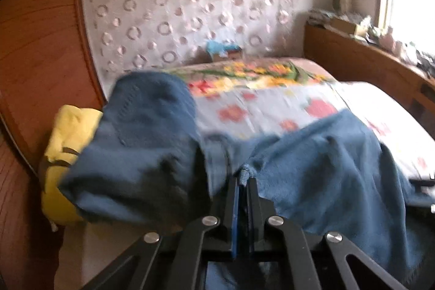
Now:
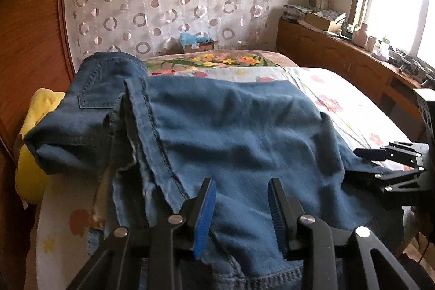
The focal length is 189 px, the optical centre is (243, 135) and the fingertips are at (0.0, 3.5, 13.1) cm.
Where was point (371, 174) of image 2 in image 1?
[428, 208]
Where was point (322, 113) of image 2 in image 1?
[382, 144]
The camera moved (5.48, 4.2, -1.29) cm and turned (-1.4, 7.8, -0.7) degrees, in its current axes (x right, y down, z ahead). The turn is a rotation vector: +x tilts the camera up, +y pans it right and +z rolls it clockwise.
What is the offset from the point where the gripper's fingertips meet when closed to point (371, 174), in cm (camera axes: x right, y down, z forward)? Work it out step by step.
Same point in image 1: (428, 208)
Lens distortion: too large to triangulate
Depth ≈ 17.2 cm
Right of the camera ≈ 14.4 cm
Down from the camera ≈ 4.4 cm
From the fingertips = (right, down, depth) − fingertips = (14.4, 4.4, 17.2) − (0.0, 3.5, 13.1) = (14.4, 0.9, 4.1) cm
Would the fingertips close on that exact spot? no
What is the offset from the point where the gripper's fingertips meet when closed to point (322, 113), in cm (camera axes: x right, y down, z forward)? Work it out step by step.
Same point in image 1: (382, 144)
Lens distortion: too large to triangulate
Depth ≈ 26.4 cm
Right of the camera ≈ 12.0 cm
Down from the camera ≈ -3.3 cm
From the fingertips = (right, down, depth) − fingertips = (12.0, -3.3, 26.4) − (0.0, 3.5, 13.1) = (12.0, -6.8, 13.3) cm
Would the fingertips close on that exact spot? no
